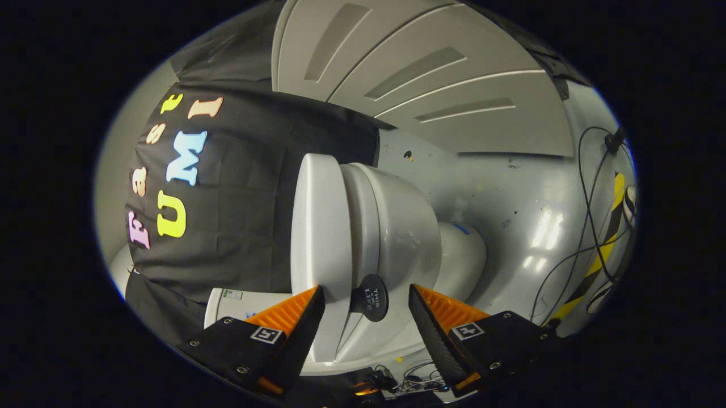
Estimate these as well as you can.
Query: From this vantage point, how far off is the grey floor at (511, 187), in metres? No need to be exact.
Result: Somewhere near 0.35 m.
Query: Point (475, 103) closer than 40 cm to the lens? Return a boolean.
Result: True
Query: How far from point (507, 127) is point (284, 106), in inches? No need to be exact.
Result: Around 44 in.
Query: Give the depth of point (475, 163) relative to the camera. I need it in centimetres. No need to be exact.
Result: Looks like 44 cm.
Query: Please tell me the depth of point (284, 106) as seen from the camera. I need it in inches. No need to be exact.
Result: I'd say 33 in.
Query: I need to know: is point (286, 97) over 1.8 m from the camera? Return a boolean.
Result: False
